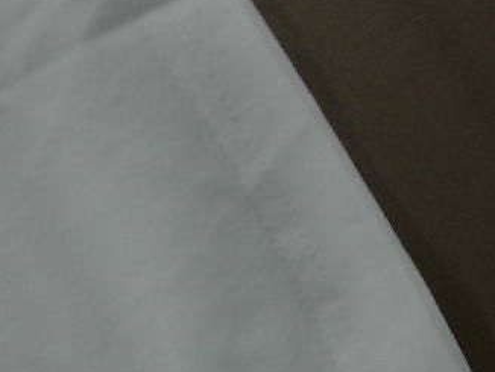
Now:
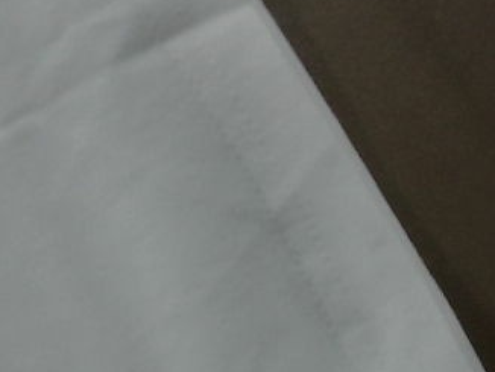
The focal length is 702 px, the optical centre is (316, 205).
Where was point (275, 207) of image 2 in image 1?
[249, 184]
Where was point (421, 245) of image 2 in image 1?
[395, 222]
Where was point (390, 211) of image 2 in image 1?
[365, 188]
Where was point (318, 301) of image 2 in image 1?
[292, 278]
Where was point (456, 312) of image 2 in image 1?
[430, 288]
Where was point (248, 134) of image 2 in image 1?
[222, 111]
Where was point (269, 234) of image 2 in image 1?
[243, 211]
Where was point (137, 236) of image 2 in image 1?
[111, 212]
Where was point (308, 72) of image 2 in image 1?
[283, 48]
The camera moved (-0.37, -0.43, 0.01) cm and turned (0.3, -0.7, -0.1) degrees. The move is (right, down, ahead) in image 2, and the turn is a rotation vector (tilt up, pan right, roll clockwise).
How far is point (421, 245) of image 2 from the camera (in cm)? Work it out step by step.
Match in image 1: (395, 222)
Lens distortion: small
With the camera's turn undone = (395, 222) rotated by (-0.3, 0.7, 0.1) degrees = (404, 226)
Shift in y = 226 - 245 = -19 px
Pixels from centre = 226 - 205 = 21 px
Depth = (focal length * move down - pixels from centre * move ahead) / shift = (702 * (-0.43) - 21 * 0.01) / (-19) = (-301.86 - 0.21) / (-19) = -302.07 / (-19) = 15.9 cm
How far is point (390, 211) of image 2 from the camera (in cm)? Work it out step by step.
Match in image 1: (365, 188)
Lens distortion: small
With the camera's turn undone = (365, 188) rotated by (-0.3, 0.7, 0.1) degrees = (374, 192)
Shift in y = 192 - 211 = -19 px
Pixels from centre = 192 - 205 = -13 px
Depth = (focal length * move down - pixels from centre * move ahead) / shift = (702 * (-0.43) - (-13) * 0.01) / (-19) = (-301.86 - (-0.13)) / (-19) = -301.73 / (-19) = 15.9 cm
